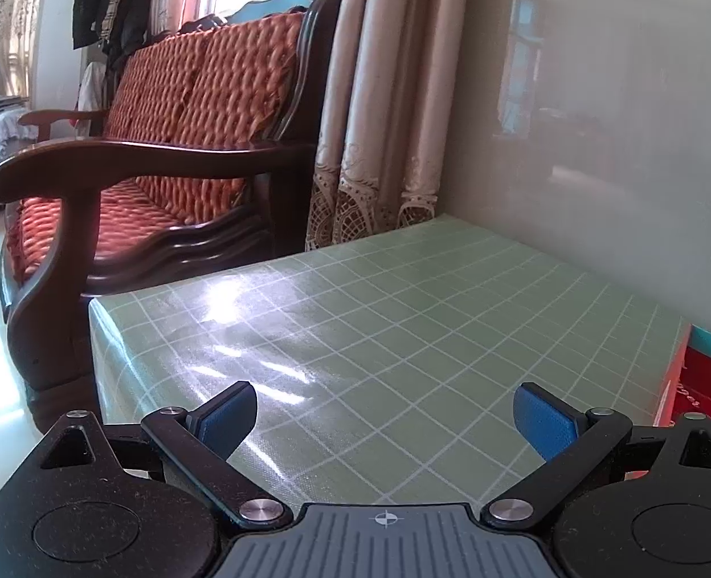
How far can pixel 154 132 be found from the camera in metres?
1.14

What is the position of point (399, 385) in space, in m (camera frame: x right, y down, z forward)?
(0.029, 0.064, 0.277)

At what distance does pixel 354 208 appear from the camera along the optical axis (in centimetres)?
65.3

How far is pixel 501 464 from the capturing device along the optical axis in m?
0.22

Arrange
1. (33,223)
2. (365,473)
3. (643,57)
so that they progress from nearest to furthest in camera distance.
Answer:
(365,473)
(643,57)
(33,223)

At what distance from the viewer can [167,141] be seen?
105.8 centimetres

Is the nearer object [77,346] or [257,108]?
[77,346]

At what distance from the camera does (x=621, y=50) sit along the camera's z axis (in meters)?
0.43

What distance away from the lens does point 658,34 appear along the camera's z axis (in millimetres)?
384

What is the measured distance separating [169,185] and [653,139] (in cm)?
106.6

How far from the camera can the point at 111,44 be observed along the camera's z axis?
1506 mm

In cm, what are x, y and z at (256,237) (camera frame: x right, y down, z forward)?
(-18.5, -9.5, 77.4)

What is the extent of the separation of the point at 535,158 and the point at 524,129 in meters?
0.05

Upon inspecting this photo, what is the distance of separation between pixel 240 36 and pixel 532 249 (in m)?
0.80

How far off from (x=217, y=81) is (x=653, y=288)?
38.86 inches

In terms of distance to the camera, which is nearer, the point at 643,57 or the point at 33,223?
the point at 643,57

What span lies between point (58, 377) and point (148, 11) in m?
1.75

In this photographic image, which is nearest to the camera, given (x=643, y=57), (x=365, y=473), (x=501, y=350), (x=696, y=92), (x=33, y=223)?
(x=365, y=473)

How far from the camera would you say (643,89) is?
42.6 centimetres

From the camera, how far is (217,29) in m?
0.95

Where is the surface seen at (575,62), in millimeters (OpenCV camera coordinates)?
(307, -325, 485)

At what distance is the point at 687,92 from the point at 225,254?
76.8 centimetres

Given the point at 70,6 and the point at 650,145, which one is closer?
the point at 650,145
